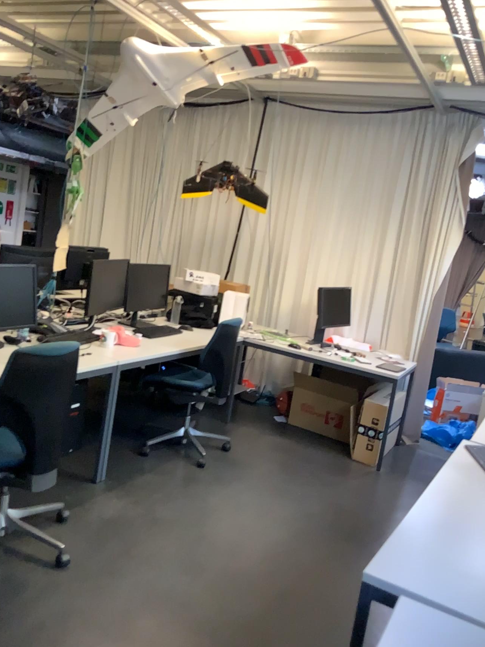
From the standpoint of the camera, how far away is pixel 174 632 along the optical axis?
2331mm

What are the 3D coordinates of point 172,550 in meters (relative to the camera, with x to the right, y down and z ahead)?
(-0.34, 1.09, 2.89)

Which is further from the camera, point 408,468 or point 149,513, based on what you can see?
point 408,468

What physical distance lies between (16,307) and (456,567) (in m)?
2.61

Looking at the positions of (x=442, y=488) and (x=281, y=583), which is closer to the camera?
(x=442, y=488)

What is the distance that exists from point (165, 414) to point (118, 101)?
7.89ft

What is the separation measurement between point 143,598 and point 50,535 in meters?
0.61

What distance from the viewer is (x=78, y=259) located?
3873 mm

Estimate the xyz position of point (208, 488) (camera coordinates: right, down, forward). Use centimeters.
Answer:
(-21, 100, 365)

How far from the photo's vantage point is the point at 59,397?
2588 millimetres

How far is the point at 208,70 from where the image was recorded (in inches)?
162

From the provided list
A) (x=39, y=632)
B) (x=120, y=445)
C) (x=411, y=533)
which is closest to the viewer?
(x=411, y=533)

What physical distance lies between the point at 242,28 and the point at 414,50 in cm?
130

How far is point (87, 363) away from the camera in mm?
3367

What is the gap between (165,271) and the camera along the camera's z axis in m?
4.58

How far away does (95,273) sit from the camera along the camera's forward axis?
155 inches

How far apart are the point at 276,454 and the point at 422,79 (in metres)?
2.99

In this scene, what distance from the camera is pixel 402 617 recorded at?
4.65 ft

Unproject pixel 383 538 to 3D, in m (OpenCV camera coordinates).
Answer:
(0.78, 1.19, 3.31)

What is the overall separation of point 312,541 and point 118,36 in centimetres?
327

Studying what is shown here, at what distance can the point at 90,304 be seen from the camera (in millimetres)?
3942

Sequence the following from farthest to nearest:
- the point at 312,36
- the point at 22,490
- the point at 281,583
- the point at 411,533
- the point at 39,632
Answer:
the point at 312,36 → the point at 22,490 → the point at 281,583 → the point at 39,632 → the point at 411,533

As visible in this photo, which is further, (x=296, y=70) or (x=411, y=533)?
(x=296, y=70)
